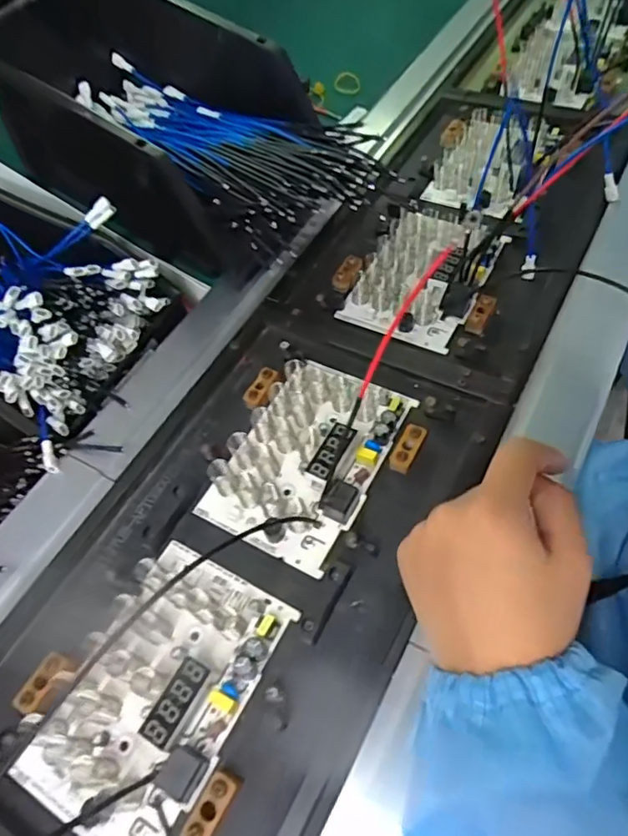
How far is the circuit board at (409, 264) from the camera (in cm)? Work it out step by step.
Edge pixels: (438, 218), (396, 338)
True span ≈ 9.9 cm
Apparent span = √((438 − 396)² + (338 − 218)²) = 127 px
Focal length ≈ 560 px
Depth = focal length × true span ÷ apparent span = 560 × 9.9 ÷ 127 = 43.7 cm
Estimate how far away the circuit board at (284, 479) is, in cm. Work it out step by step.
Edge pixels: (345, 374), (252, 546)
True span ≈ 12.4 cm
Apparent span = √((345 − 252)² + (546 − 374)²) = 196 px
Depth = focal length × true span ÷ apparent span = 560 × 12.4 ÷ 196 = 35.4 cm
